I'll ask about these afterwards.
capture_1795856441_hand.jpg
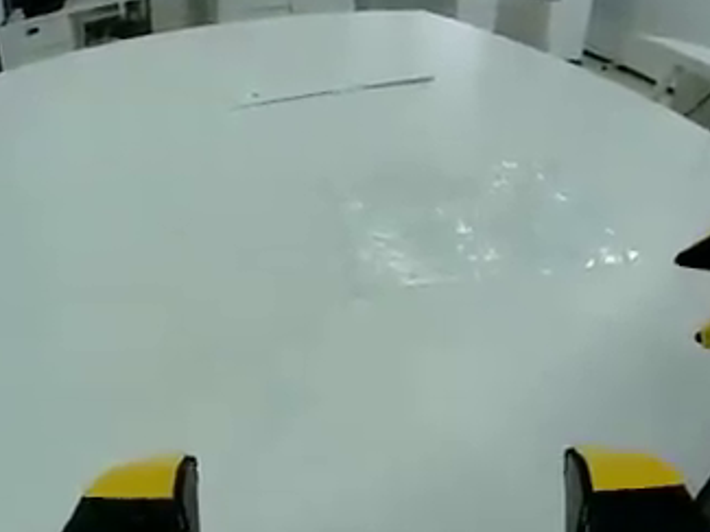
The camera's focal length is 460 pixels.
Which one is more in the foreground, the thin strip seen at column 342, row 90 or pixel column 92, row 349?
pixel column 92, row 349
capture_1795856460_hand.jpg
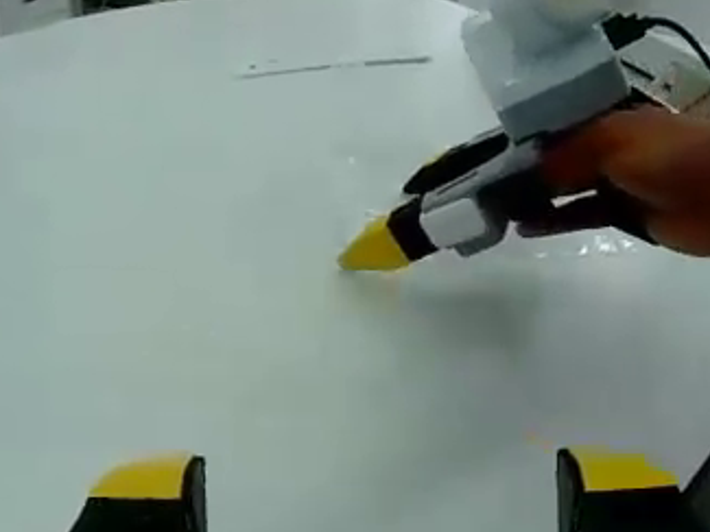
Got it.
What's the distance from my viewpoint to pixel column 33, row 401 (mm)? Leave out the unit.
192
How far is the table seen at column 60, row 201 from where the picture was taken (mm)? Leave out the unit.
313
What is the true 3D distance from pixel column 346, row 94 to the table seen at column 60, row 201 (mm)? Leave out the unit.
331
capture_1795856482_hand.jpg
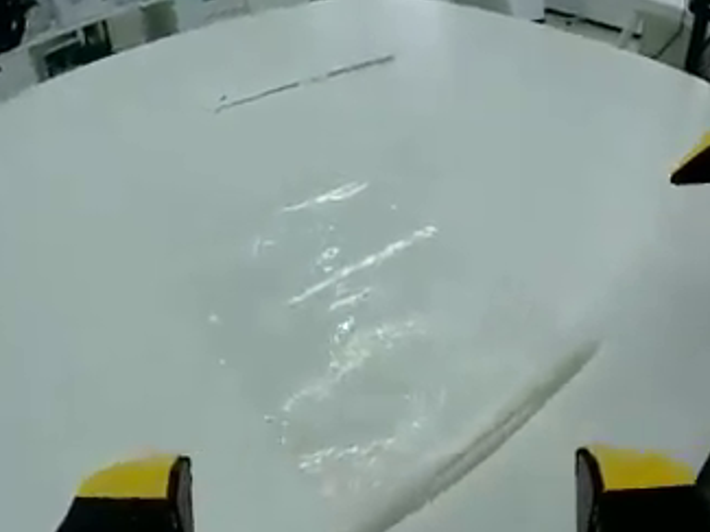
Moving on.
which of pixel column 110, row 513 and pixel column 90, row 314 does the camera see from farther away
pixel column 90, row 314
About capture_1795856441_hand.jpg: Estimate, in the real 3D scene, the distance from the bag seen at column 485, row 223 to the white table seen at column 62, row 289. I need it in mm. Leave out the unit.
331
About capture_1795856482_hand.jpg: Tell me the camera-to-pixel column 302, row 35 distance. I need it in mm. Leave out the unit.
804
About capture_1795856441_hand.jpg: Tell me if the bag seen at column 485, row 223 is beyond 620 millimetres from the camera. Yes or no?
no
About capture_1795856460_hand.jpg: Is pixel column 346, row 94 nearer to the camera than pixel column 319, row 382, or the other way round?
pixel column 319, row 382
